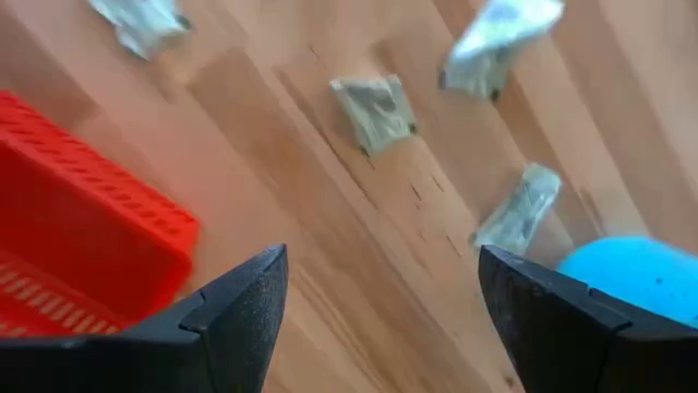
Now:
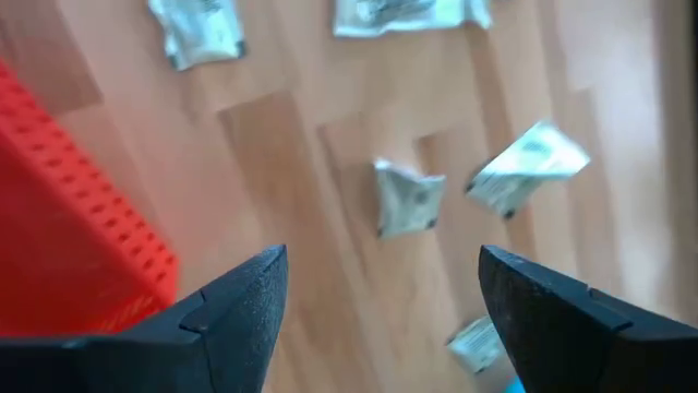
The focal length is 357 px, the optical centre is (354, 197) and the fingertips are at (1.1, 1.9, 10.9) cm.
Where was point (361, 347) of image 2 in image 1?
[384, 263]
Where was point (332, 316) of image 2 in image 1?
[346, 239]
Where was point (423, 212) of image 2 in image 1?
[398, 117]
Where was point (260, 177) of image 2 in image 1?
[239, 131]
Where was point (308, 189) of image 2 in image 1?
[284, 130]
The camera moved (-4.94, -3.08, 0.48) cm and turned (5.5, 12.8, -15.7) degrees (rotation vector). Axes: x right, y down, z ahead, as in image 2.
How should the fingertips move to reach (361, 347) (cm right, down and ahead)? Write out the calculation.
In image 1: (384, 263)
Lens distortion: small
Corrected for the turn = (384, 263) rotated by (-5.5, -12.8, 15.7) degrees = (280, 295)
Disparity in x = 280 - 361 = -81 px
Pixels from centre = 280 - 354 = -74 px
Depth = (focal length * move right - pixels from centre * move ahead) / disparity = (357 * (-4.94) - (-74) * 0.48) / (-81) = (-1763.58 - (-35.52)) / (-81) = -1728.06 / (-81) = 21.3 cm
Right of the camera = (x - centre x) * depth / focal length = (361 - 354) * 21.3 / 357 = 0.4 cm
Down from the camera = (y - centre y) * depth / focal length = (347 - 197) * 21.3 / 357 = 8.9 cm
Offset = (right, down, depth) - fingertips = (0.4, 8.9, 21.3) - (1.1, 1.9, 10.9) = (-0.7, 7.0, 10.4) cm
Between the fingers? no
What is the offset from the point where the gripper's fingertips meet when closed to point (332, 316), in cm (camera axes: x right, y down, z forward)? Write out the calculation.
In image 1: (346, 239)
Lens distortion: small
Corrected for the turn = (346, 239) rotated by (-5.5, -12.8, 15.7) degrees = (248, 261)
Disparity in x = 248 - 332 = -84 px
Pixels from centre = 248 - 354 = -106 px
Depth = (focal length * move right - pixels from centre * move ahead) / disparity = (357 * (-4.94) - (-106) * 0.48) / (-84) = (-1763.58 - (-50.88)) / (-84) = -1712.7 / (-84) = 20.4 cm
Right of the camera = (x - centre x) * depth / focal length = (332 - 354) * 20.4 / 357 = -1.3 cm
Down from the camera = (y - centre y) * depth / focal length = (316 - 197) * 20.4 / 357 = 6.8 cm
Offset = (right, down, depth) - fingertips = (-1.3, 6.8, 20.4) - (1.1, 1.9, 10.9) = (-2.4, 4.9, 9.5) cm
Between the fingers? no
